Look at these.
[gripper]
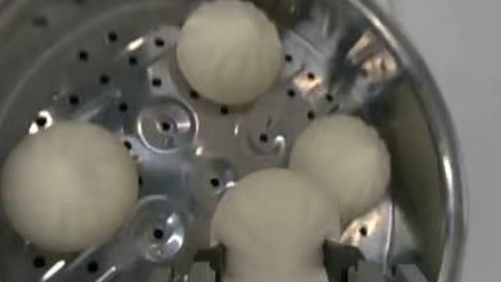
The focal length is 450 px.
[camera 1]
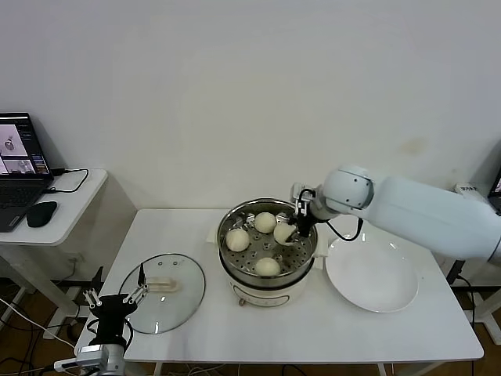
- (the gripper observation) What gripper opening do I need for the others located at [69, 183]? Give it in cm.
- 7.1 cm
